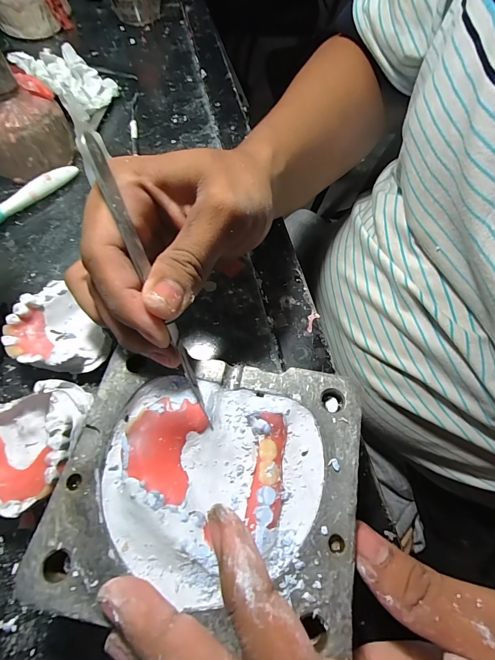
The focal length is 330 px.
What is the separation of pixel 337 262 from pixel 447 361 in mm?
129

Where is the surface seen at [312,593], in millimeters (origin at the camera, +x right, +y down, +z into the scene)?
(24, 100, 126)

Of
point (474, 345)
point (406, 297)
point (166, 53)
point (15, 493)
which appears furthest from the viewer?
point (166, 53)

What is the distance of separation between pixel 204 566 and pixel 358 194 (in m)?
0.495

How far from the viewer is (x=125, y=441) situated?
0.491 ft

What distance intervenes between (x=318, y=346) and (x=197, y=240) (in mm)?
112

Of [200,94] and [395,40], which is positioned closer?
[395,40]

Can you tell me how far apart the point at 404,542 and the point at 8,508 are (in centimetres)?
35.5

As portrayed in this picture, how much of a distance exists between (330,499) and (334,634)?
44 mm

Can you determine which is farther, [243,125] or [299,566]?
[243,125]

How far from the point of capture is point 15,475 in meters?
0.169

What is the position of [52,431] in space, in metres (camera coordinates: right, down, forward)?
(-0.099, 0.051, 0.168)

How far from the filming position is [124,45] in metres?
0.411

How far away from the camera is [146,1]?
421 mm

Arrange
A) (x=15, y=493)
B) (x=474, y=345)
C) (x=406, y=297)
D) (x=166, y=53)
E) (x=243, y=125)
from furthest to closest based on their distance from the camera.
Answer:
(x=166, y=53), (x=243, y=125), (x=406, y=297), (x=474, y=345), (x=15, y=493)

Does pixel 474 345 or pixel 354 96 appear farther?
pixel 354 96

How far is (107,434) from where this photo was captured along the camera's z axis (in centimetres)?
15.4

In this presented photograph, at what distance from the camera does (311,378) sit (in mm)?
167

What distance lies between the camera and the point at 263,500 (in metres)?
0.140

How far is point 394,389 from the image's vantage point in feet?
0.900

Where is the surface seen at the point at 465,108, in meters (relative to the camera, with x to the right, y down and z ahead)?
(0.126, -0.128, 0.192)

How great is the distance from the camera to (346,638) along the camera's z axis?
119 mm

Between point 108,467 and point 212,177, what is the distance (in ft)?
0.471
